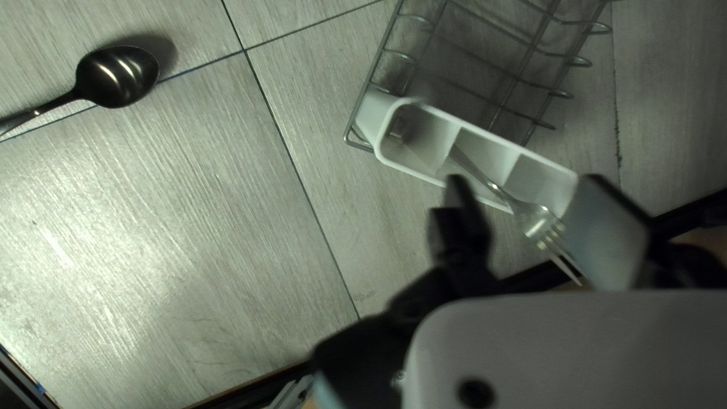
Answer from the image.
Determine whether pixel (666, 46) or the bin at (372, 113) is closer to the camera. the bin at (372, 113)
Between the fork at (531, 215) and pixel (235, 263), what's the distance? 25.8 centimeters
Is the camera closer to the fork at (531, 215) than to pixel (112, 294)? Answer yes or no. yes
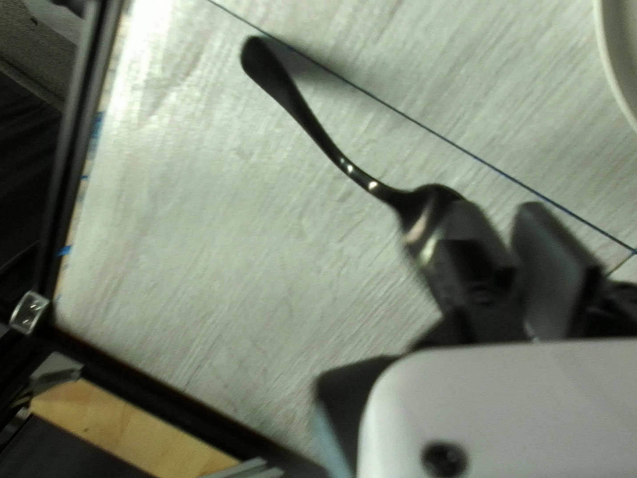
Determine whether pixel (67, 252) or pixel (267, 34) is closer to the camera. pixel (267, 34)
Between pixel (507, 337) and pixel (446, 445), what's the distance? 4.4 centimeters
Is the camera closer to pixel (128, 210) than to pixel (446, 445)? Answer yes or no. no
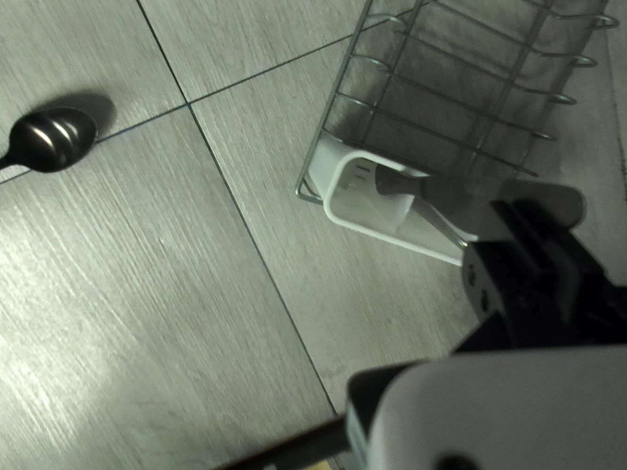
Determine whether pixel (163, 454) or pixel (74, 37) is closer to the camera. pixel (74, 37)
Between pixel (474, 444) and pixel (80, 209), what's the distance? 35.4 centimeters
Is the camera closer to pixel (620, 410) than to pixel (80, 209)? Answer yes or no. yes
